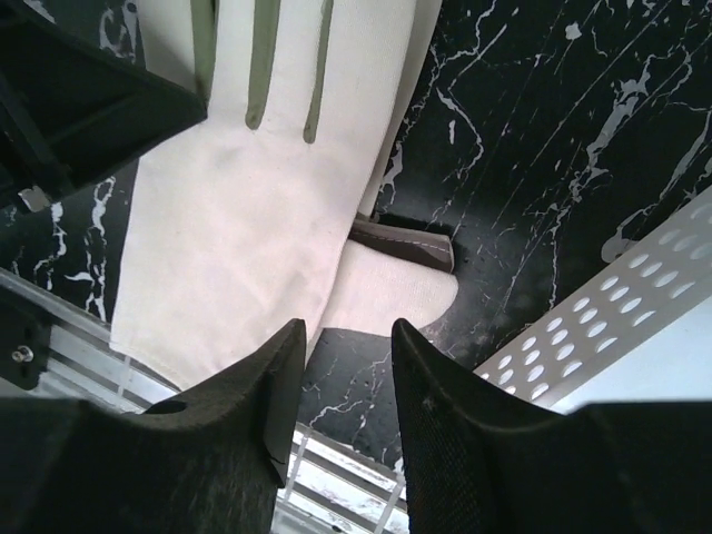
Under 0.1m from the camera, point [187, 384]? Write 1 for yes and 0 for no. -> 0
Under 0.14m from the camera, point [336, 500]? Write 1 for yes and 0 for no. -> 0
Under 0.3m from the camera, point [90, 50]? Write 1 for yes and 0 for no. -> 1
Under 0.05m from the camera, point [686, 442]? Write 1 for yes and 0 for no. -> 1
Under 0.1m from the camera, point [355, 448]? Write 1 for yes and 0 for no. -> 0
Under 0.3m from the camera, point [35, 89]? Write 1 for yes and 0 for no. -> 1
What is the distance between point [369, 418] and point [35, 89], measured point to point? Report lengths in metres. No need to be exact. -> roughly 0.23m
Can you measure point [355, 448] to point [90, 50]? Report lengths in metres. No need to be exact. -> Straight line: 0.25m.
